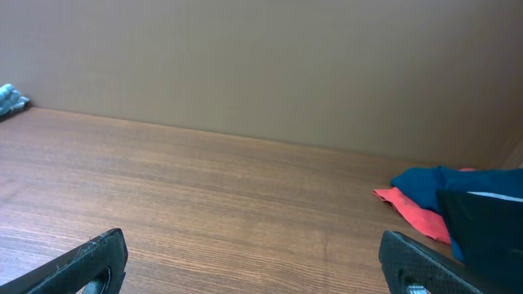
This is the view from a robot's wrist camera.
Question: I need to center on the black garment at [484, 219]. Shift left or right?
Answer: Right

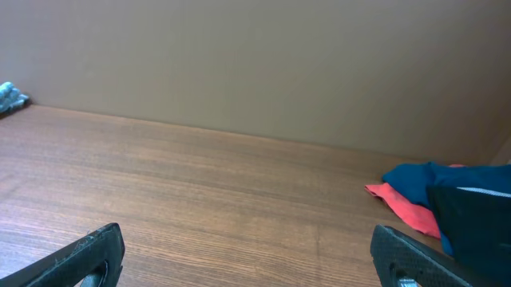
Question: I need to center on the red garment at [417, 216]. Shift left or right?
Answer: Right

